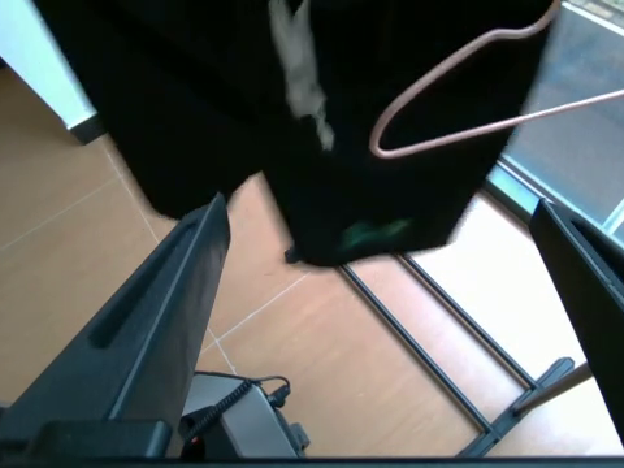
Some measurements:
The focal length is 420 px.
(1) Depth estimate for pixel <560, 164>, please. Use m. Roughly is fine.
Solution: I'd estimate 1.22 metres.
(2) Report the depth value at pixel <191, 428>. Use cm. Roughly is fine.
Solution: That's 92 centimetres.
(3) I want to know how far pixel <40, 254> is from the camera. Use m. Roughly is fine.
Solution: It's about 1.54 metres away.
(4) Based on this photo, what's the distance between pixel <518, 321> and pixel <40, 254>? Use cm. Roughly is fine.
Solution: Somewhere around 158 centimetres.
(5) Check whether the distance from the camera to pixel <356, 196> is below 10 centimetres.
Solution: nope
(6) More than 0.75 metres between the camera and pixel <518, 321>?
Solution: yep
